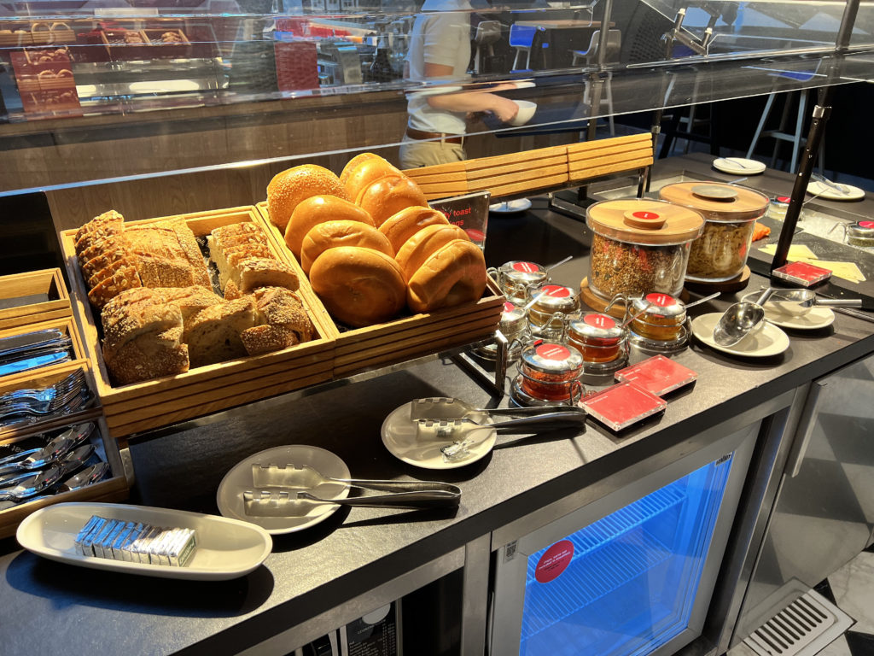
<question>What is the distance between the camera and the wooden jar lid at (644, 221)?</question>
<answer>~128.0 centimeters</answer>
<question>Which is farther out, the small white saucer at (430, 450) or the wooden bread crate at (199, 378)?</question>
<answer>the small white saucer</answer>
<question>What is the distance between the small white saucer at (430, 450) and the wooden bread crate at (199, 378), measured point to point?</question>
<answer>~30.7 centimeters</answer>
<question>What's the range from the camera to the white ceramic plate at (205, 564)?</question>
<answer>~88.4 centimeters</answer>
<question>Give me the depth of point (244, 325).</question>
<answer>~93.9 centimeters</answer>
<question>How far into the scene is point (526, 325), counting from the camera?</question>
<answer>~127.0 centimeters</answer>
